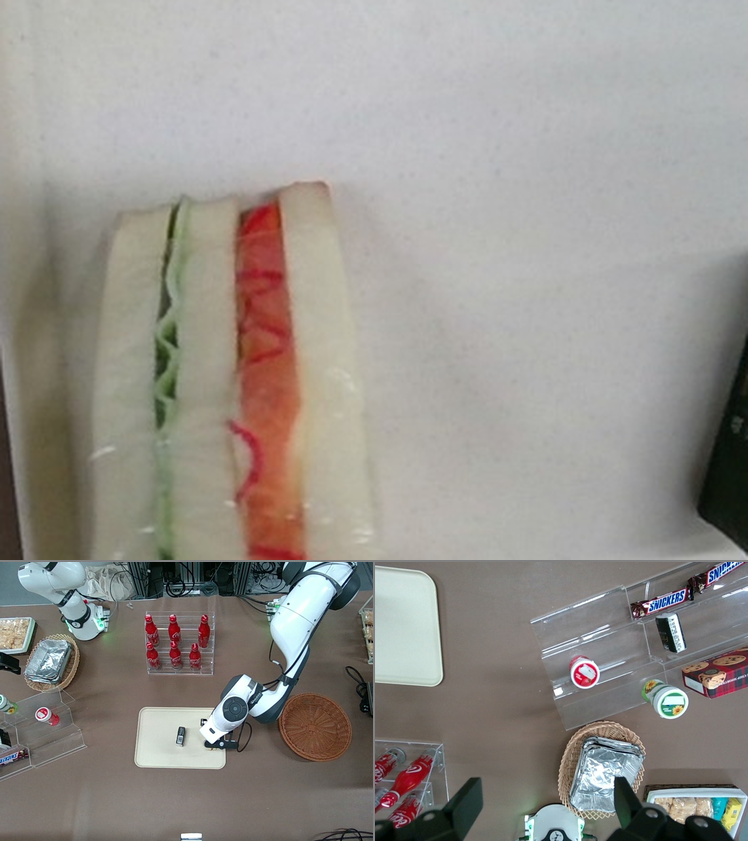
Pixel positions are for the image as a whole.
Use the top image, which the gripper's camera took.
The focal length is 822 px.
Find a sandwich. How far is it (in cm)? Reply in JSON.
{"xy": [237, 533], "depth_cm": 12.4}
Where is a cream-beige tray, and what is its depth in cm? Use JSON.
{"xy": [535, 136], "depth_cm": 18.7}
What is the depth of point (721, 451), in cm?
20.6
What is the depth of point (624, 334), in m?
0.203
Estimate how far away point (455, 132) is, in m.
0.185
